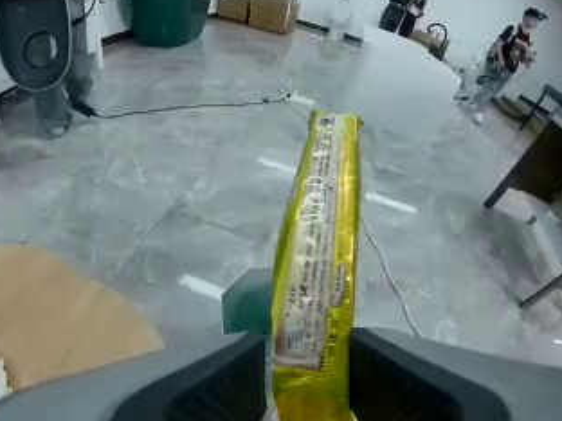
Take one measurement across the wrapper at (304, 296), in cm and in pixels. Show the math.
Actual size ~ 3.5 cm
Edges: (272, 296), (354, 298)
Size in pixels = sqrt((354 - 272)**2 + (298 - 296)**2) = 82 px
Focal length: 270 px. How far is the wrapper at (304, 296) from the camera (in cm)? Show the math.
Distance = focal length * actual size / size in pixels = 270 * 3.5 / 82 = 11.5 cm
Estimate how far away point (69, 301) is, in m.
0.288
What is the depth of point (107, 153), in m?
1.116
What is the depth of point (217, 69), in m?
2.134
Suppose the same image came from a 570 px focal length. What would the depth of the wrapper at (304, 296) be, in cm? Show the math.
Distance = focal length * actual size / size in pixels = 570 * 3.5 / 82 = 24.3 cm
